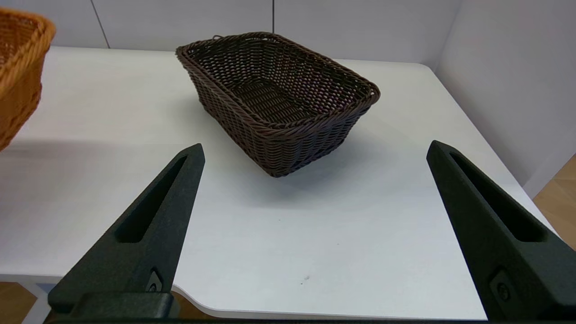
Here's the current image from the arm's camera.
closer: the surface at (386, 51) or the surface at (16, 261): the surface at (16, 261)
camera-to-surface at (424, 283) distance: 11.4 in
farther object (the surface at (515, 136) | the surface at (463, 213)): the surface at (515, 136)
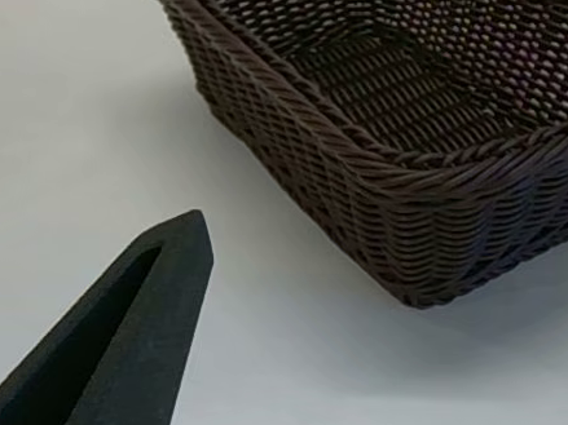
closer: the surface at (14, 9) or the surface at (514, 353): the surface at (514, 353)
camera-to-surface at (509, 231) distance: 14.4 in
farther object (the surface at (224, 44) | the surface at (163, 167)): the surface at (163, 167)
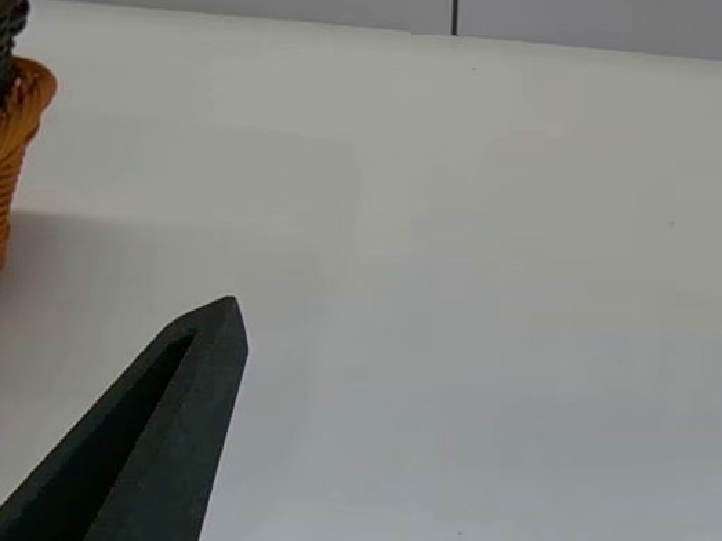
closer: the surface at (677, 43) or the surface at (249, 497): the surface at (249, 497)
camera-to-surface at (26, 435) distance: 15.4 in
farther object (the surface at (104, 130) | the surface at (512, 436)): the surface at (104, 130)
